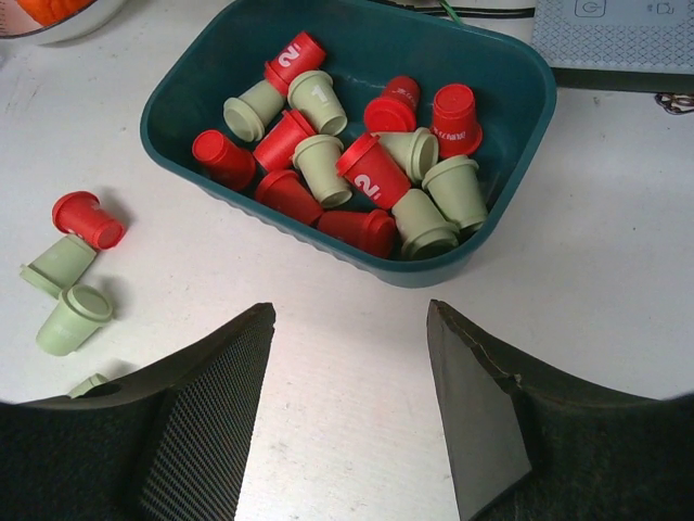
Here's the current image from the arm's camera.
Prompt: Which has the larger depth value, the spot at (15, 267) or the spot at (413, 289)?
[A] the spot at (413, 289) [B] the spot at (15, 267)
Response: B

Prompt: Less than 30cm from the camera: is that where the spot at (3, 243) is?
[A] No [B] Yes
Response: A

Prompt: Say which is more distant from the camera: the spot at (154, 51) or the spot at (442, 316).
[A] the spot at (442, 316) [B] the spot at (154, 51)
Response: B

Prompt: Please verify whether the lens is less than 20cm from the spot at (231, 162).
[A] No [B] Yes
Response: A

